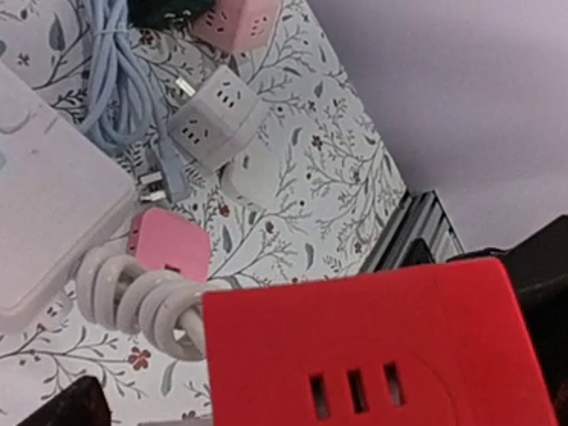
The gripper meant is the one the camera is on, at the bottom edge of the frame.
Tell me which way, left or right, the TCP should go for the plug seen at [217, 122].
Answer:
Left.
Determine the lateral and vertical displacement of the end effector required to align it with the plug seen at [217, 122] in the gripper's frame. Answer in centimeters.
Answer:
Left: 8.7 cm; down: 6.0 cm.
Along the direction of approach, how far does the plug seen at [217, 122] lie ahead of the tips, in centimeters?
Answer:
Approx. 29.9 cm.
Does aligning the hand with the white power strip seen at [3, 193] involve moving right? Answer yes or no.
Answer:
No.
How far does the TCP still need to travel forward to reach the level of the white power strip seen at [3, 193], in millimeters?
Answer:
Approx. 78 mm.
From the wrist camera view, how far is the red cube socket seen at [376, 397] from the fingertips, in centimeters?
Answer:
Approx. 2.1 cm.
